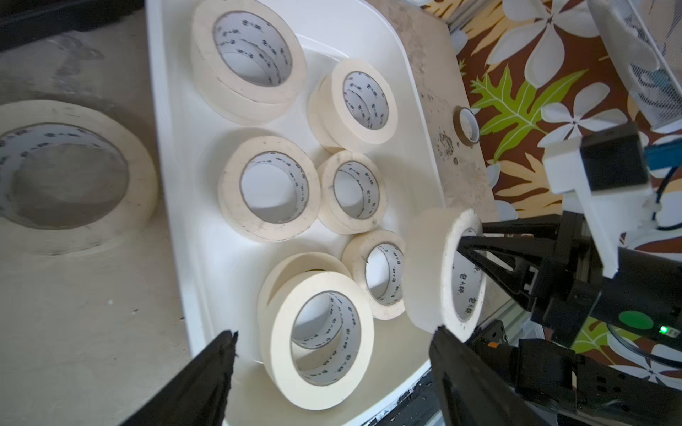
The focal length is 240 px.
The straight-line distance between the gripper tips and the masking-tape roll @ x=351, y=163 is 27.3 cm.
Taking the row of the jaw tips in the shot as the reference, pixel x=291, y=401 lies below it.
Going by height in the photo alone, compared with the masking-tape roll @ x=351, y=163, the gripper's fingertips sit lower.
